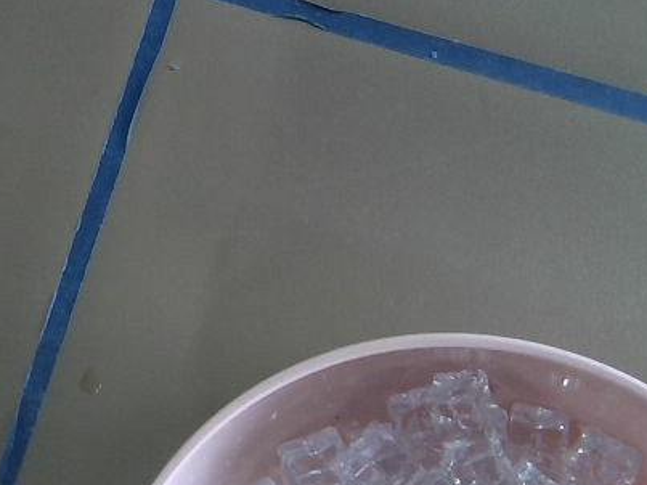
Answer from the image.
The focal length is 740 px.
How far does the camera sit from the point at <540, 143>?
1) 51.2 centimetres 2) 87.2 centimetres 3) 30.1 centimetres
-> 3
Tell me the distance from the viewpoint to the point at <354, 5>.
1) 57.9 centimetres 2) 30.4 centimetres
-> 2
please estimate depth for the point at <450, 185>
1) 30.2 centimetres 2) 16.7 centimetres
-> 1
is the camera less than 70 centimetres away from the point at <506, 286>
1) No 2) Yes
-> 2
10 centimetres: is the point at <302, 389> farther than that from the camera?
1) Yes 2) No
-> 1
